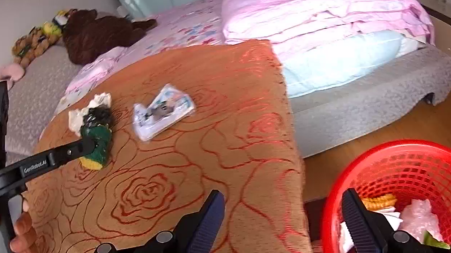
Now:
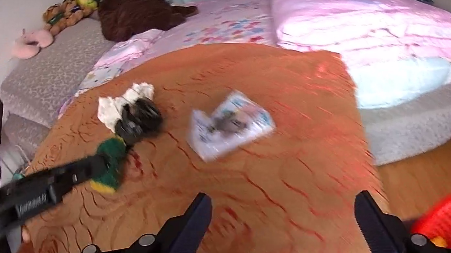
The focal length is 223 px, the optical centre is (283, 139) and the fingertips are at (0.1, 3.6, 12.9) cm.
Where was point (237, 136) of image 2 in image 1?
[166, 118]
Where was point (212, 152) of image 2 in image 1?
[148, 134]
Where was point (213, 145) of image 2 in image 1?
[148, 128]
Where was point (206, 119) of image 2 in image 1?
[143, 110]
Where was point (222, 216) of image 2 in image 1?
[155, 179]
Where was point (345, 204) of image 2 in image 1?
[248, 157]
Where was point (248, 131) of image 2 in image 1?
[174, 112]
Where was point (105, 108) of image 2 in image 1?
[74, 118]
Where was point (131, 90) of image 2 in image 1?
[93, 101]
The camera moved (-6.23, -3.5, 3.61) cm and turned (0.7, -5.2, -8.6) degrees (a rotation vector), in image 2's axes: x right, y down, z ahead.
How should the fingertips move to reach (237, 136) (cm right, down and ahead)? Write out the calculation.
Match in image 1: (166, 118)
Lens distortion: too large to triangulate
Depth by eye: about 19.4 cm
Right of the camera = (x - centre x) * depth / focal length = (237 - 283) * 19.4 / 223 = -4.0 cm
Down from the camera = (y - centre y) * depth / focal length = (136 - 139) * 19.4 / 223 = -0.3 cm
Offset = (right, down, depth) - fingertips = (-4.0, -0.3, 19.4) - (0.1, 3.6, 12.9) = (-4.1, -3.9, 6.5) cm
If I closed now, would that point be between the fingertips? no
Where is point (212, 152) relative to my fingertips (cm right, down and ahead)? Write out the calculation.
Match in image 1: (148, 134)
Lens distortion: too large to triangulate
Depth by eye: about 18.7 cm
Right of the camera: about -6.2 cm
Down from the camera: about 1.2 cm
Offset = (right, down, depth) - fingertips = (-6.2, 1.2, 18.7) - (0.1, 3.6, 12.9) = (-6.3, -2.4, 5.8) cm
If I closed now, would that point be between the fingertips? no
